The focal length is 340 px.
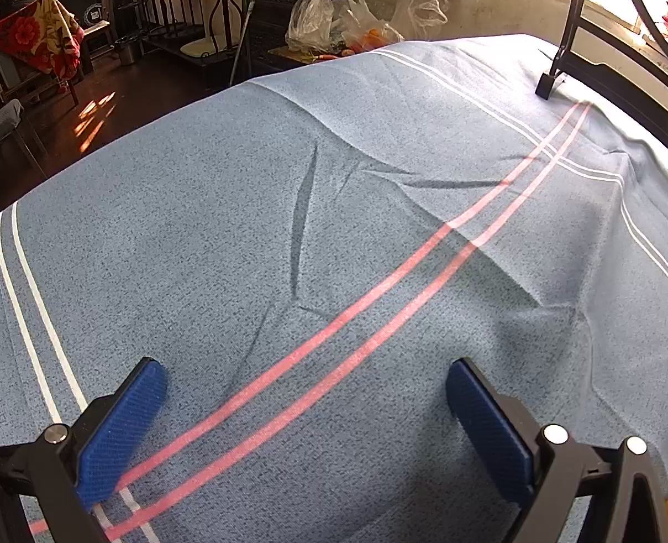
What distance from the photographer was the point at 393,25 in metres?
0.862

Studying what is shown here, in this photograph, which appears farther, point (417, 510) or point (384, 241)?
point (384, 241)

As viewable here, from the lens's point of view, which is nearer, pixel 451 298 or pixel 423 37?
pixel 451 298

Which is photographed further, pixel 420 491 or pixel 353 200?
pixel 353 200

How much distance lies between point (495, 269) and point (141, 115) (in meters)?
2.128

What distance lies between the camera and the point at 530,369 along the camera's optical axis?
10.9 centimetres

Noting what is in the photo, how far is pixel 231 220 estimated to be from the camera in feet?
0.466

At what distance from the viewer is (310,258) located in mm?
136

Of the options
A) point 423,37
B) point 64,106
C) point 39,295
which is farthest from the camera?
point 64,106

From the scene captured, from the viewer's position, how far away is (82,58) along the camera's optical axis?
2.062 metres

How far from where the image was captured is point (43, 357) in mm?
96

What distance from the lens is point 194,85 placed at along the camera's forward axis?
1.823m

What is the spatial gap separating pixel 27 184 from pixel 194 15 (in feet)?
5.590

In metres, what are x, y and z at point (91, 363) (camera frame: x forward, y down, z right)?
(0.100, 0.035, -0.090)

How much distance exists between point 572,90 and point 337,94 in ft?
1.135

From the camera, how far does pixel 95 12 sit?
2041 millimetres

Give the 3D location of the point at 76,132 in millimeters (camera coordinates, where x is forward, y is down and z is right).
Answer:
(1565, -889, -1615)

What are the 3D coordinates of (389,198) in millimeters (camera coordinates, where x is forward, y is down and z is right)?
(157, -34, 26)

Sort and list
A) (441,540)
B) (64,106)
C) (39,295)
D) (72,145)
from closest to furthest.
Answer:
(441,540) → (39,295) → (72,145) → (64,106)

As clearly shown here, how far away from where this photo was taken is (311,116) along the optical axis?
0.187 m

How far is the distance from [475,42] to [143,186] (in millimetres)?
411

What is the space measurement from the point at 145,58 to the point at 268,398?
3279 mm

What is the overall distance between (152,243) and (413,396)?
0.398 ft
